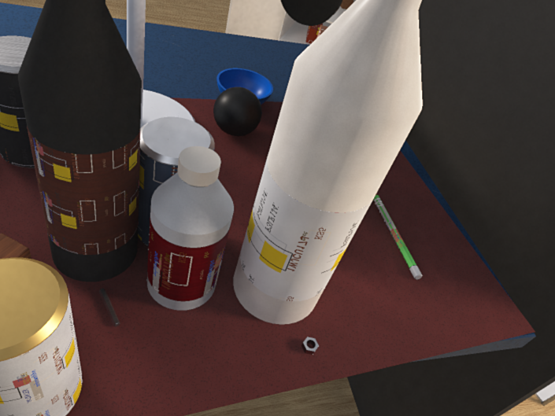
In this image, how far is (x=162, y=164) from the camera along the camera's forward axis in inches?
13.99

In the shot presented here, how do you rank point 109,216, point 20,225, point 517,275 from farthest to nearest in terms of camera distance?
1. point 517,275
2. point 20,225
3. point 109,216

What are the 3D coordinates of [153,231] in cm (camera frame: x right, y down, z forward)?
(-9.8, 1.9, 34.3)

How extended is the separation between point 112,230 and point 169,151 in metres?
0.08

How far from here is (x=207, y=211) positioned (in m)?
0.32

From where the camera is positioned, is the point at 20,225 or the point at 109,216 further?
the point at 20,225

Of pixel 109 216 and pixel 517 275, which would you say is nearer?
pixel 109 216

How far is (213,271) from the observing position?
1.238 feet

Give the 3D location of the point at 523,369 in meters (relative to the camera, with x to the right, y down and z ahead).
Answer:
(0.361, 0.238, 0.638)

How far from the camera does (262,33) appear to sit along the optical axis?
202.8 cm

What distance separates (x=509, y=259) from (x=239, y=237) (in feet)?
1.44

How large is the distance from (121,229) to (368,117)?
0.23 metres

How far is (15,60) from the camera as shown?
397 mm

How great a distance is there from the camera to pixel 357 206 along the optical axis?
1.012 feet

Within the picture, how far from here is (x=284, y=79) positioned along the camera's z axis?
74.8cm

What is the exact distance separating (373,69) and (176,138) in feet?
0.63

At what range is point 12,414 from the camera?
0.883 ft

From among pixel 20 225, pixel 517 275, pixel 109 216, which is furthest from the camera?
pixel 517 275

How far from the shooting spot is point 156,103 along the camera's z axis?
0.59 metres

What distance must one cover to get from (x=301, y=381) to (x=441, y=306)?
190 mm

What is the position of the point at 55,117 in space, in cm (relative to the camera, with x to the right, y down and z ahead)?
(-13.9, -5.7, 27.2)

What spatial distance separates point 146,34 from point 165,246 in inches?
21.21
